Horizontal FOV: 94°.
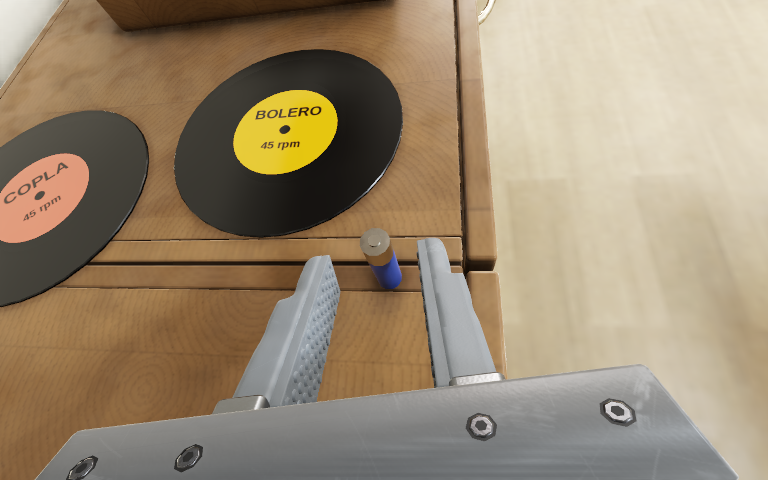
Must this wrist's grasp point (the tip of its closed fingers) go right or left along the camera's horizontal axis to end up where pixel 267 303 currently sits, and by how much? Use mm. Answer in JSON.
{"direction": "left", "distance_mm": 65}

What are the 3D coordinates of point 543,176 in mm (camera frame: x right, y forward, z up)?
(531, 1190, 212)

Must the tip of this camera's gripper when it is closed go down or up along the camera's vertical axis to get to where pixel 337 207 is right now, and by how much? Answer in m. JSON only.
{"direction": "up", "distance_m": 0.032}

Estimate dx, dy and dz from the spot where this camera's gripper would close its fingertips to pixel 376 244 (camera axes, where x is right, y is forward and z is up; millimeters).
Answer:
(0, 4, 10)

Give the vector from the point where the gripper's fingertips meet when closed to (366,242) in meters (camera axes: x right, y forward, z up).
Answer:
(-0.005, 0.006, 0.011)

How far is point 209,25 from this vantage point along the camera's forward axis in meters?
0.341

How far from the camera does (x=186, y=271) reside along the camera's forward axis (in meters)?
0.226

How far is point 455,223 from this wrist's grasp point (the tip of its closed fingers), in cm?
7.6

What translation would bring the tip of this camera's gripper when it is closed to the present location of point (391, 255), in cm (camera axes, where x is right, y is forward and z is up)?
(0.6, 1.3, 0.4)

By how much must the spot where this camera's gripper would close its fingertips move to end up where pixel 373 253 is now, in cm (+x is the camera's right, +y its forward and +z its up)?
(-0.2, 0.4, 0.6)

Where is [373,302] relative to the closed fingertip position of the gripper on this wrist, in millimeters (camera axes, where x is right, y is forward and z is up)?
(-3, 44, -23)

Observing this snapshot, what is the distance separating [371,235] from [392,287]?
4.8cm

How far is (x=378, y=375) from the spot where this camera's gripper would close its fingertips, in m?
0.064

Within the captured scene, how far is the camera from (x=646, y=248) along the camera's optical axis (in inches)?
40.81

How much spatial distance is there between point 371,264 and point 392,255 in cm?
1.1

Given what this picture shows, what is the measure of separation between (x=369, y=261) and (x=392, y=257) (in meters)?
0.011

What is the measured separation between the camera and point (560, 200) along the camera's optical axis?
1.143 metres

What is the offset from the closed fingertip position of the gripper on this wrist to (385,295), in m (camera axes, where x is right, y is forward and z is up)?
(0.004, 0.045, -0.019)

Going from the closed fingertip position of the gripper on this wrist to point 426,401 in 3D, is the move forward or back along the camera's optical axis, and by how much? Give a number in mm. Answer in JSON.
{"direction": "back", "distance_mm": 91}

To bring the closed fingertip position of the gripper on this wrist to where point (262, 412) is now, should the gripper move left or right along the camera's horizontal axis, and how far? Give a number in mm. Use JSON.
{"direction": "left", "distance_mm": 20}
